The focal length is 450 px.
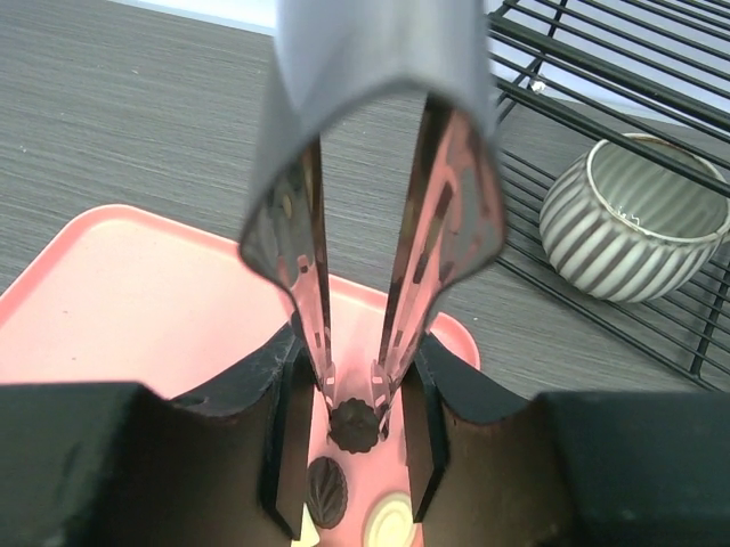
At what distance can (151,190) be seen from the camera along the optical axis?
1.171 feet

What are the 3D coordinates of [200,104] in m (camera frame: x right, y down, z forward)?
(-0.155, -0.158, 0.414)

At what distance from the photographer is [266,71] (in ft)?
1.454

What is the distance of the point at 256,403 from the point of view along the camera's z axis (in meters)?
0.074

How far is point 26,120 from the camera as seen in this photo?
393mm

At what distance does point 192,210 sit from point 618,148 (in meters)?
0.302

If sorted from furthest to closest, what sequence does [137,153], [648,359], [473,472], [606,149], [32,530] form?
1. [137,153]
2. [648,359]
3. [606,149]
4. [473,472]
5. [32,530]

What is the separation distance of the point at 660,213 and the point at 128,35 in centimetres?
51.9

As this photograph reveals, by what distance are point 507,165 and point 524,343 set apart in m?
0.162

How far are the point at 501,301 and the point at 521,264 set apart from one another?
37mm

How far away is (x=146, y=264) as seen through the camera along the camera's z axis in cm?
31.7

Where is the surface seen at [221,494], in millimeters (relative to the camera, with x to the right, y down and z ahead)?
(-18, 27, 55)

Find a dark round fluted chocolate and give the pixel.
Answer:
(356, 423)

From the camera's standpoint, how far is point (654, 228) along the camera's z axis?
0.280 metres

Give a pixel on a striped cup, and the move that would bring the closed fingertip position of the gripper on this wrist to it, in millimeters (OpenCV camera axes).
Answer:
(633, 234), offset (148, -39, 92)

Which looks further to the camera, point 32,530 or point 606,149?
point 606,149

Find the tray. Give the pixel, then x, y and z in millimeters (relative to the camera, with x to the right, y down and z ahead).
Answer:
[137,295], at (-157, 15, 304)

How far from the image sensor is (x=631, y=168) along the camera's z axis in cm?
27.1

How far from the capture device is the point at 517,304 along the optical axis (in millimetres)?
317

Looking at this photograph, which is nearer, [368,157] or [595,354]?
[595,354]
